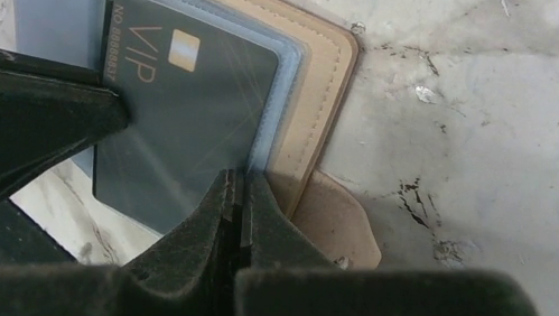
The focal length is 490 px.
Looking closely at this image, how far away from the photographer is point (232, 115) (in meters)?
0.14

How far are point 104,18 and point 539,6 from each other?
0.12m

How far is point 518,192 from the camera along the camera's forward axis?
4.33 inches

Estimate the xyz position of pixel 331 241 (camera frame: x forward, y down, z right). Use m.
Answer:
(0.145, 0.024, 0.015)

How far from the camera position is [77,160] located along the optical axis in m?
0.21

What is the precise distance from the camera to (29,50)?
0.633ft

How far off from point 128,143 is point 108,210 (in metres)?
0.06

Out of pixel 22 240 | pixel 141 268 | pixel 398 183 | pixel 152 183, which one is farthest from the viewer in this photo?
pixel 22 240

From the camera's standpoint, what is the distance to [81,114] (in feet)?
0.48

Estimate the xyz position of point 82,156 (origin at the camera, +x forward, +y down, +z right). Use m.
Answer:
(0.199, -0.001, -0.082)

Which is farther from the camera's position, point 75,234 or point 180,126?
point 75,234

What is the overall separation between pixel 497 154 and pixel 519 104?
0.01 m

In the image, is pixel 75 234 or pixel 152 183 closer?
pixel 152 183

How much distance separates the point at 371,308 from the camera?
0.03 m

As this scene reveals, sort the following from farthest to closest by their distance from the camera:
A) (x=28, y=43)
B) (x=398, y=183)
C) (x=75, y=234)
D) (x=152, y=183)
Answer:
(x=75, y=234)
(x=28, y=43)
(x=152, y=183)
(x=398, y=183)

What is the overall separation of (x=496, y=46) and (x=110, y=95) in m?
0.11

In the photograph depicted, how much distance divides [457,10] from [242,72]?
0.06 metres

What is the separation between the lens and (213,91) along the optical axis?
0.14 metres

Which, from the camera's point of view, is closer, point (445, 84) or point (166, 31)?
point (445, 84)

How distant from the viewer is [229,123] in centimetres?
14.5

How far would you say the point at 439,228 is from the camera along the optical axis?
12.4cm

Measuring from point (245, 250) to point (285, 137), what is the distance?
2.16 inches

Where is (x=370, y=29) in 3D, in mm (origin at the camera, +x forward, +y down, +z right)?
(118, -32, 22)
